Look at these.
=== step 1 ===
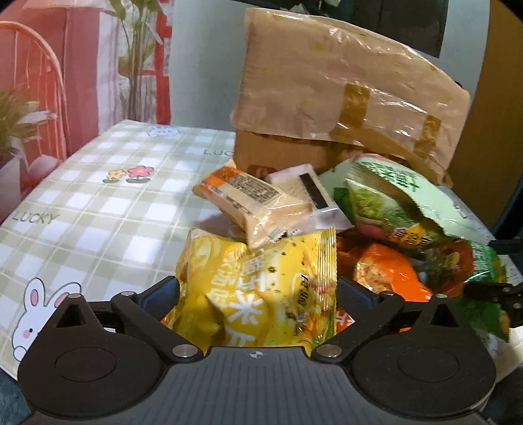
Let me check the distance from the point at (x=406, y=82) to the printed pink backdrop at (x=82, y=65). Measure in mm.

569 millimeters

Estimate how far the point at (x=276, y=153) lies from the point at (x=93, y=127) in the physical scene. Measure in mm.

474 millimeters

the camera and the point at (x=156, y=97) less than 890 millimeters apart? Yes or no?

yes

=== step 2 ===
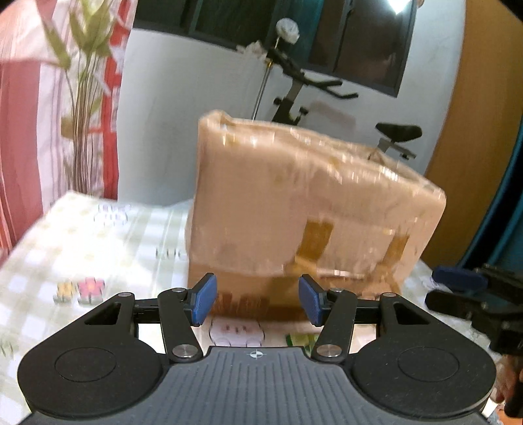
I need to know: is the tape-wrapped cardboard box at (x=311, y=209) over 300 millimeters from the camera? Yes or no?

no

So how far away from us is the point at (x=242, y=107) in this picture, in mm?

1517 millimeters

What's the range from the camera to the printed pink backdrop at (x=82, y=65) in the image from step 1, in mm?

331 millimeters

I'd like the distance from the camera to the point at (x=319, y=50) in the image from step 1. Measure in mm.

187 millimeters

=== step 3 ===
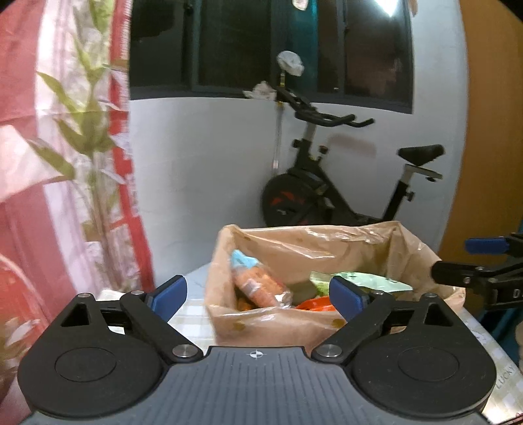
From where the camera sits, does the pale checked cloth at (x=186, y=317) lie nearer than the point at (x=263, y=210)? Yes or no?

yes

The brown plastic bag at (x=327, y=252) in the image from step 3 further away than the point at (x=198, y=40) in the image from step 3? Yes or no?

no

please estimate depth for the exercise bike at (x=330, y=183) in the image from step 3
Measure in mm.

1280 millimeters

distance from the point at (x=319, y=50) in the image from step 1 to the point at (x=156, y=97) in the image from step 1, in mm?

678 millimeters

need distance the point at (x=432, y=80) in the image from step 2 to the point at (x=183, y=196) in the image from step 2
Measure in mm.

1677 millimeters

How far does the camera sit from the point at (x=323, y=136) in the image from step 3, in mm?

1472 millimeters

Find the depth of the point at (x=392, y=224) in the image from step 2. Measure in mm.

233 millimeters

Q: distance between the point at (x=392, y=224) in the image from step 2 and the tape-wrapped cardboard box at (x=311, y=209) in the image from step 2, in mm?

100 millimeters

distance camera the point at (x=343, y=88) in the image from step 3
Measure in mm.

1374 millimeters

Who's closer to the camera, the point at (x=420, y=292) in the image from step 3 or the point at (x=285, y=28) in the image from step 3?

the point at (x=420, y=292) in the image from step 3

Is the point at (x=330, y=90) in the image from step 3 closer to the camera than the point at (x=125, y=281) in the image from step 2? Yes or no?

no

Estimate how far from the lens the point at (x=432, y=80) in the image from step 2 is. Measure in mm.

917 millimeters

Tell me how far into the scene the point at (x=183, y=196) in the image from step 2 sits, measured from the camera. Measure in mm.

1487 millimeters

